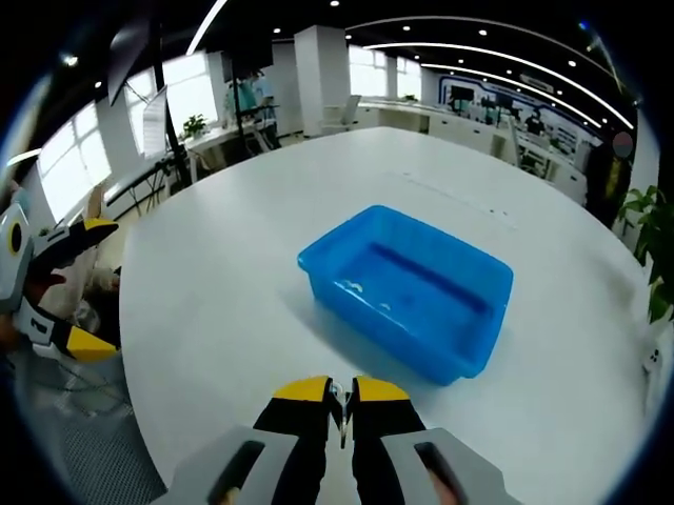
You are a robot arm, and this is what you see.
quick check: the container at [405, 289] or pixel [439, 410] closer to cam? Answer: pixel [439, 410]
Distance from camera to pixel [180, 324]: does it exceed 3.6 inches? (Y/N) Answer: Y
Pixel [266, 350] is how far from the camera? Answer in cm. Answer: 18.2 centimeters
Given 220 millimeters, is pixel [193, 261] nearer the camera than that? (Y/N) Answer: N
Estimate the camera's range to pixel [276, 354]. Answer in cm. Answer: 18.0 centimeters
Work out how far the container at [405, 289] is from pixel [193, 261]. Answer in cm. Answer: 29.0 centimeters
